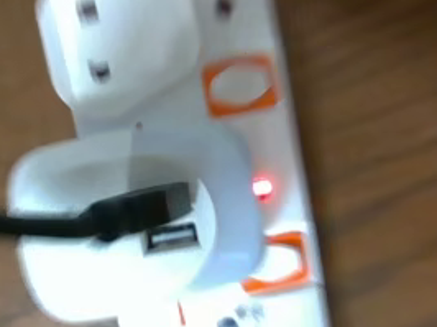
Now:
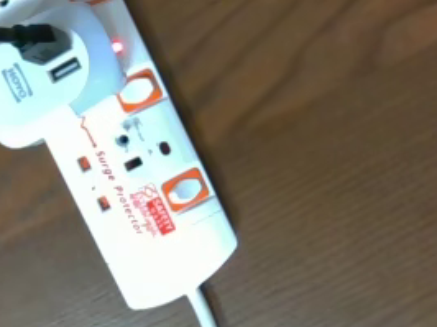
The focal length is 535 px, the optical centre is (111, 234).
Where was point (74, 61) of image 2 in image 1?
[189, 229]
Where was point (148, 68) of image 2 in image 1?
[300, 230]
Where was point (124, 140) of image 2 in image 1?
[230, 326]
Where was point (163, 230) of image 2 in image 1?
out of view
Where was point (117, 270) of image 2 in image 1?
out of view
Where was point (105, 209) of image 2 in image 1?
out of view
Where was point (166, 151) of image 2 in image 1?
out of view
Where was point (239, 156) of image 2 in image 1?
out of view
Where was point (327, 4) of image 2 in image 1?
out of view
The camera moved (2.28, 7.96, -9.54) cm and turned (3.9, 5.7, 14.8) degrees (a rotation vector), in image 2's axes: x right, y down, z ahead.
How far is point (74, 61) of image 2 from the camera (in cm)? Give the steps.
Same point in image 1: (189, 229)
Lens distortion: small
Without the rotation = (189, 229) rotated by (-3.9, -5.7, -14.8) degrees = (137, 252)
Disparity in y = 252 − 61 = 191 px
Pixels from centre = 252 − 234 = 18 px
Depth = (focal length × move down − pixels from centre × move ahead) / disparity = (535 × 7.96 − 18 × (-9.54)) / 191 = (4258.6 − (-171.72)) / 191 = 4430.32 / 191 = 23.2 cm
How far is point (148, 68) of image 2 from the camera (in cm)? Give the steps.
Same point in image 1: (300, 230)
Lens distortion: small
Without the rotation = (300, 230) rotated by (-3.9, -5.7, -14.8) degrees = (240, 226)
Disparity in y = 226 − 68 = 158 px
Pixels from centre = 226 − 234 = -8 px
Depth = (focal length × move down − pixels from centre × move ahead) / disparity = (535 × 7.96 − (-8) × (-9.54)) / 158 = (4258.6 − 76.32) / 158 = 4182.28 / 158 = 26.5 cm
